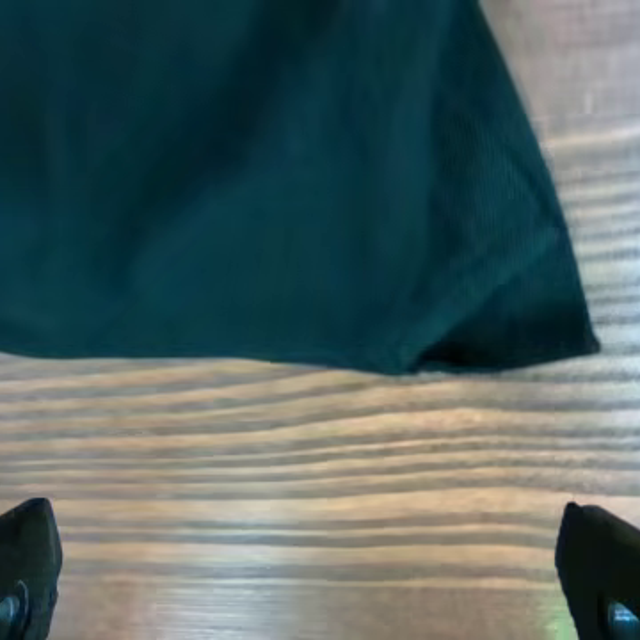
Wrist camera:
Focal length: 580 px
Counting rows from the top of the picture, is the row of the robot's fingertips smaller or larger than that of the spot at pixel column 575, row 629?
smaller

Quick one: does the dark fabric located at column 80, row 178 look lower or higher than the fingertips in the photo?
higher

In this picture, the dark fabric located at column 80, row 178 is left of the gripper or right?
left

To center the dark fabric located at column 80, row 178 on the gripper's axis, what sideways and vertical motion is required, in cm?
6.3 cm left, 4.2 cm up

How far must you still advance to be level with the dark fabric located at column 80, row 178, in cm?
approx. 7.9 cm

